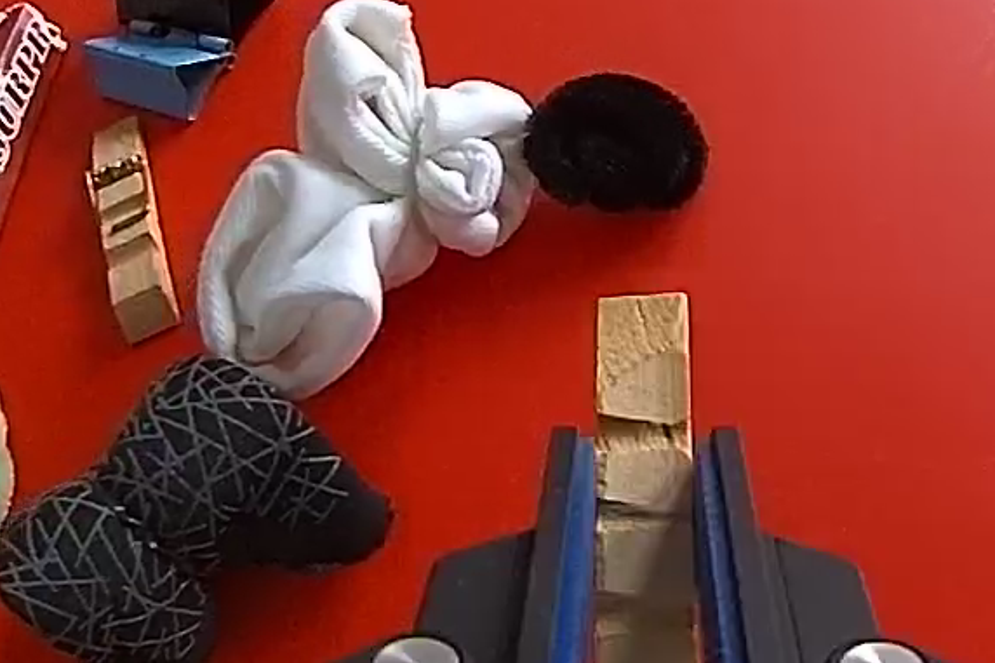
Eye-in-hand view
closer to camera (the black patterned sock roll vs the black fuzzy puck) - The black patterned sock roll.
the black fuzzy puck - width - 3.3 cm.
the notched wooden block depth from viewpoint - 12.7 cm.
